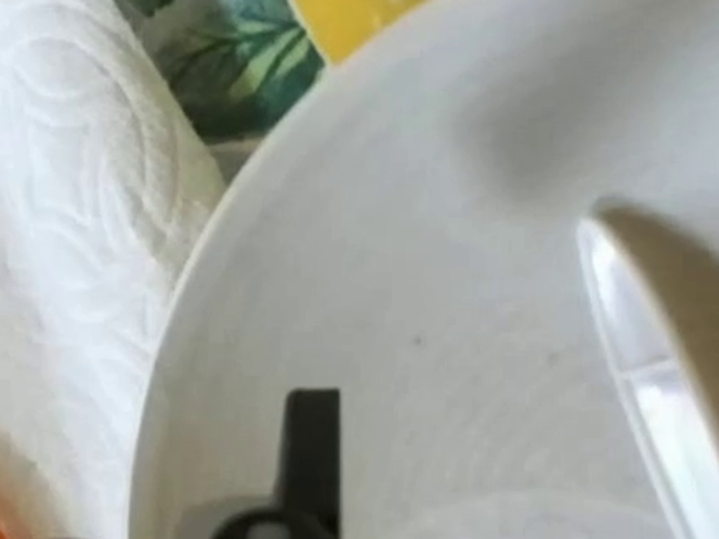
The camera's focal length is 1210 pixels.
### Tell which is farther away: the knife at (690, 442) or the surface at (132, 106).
The surface at (132, 106).

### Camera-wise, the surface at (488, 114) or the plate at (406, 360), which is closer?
The surface at (488, 114).

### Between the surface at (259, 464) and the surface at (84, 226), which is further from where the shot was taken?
The surface at (84, 226).

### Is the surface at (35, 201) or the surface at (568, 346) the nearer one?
The surface at (568, 346).

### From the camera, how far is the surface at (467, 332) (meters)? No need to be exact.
0.18 meters.

